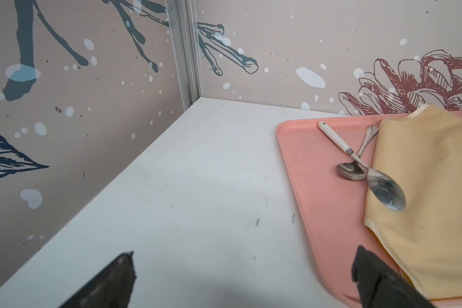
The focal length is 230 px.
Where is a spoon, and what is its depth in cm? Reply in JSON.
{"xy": [388, 192], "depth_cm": 26.2}
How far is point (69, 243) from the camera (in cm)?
23.6
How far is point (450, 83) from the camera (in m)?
0.418
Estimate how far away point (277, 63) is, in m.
0.487
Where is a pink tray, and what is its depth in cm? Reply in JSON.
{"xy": [330, 198], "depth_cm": 27.0}
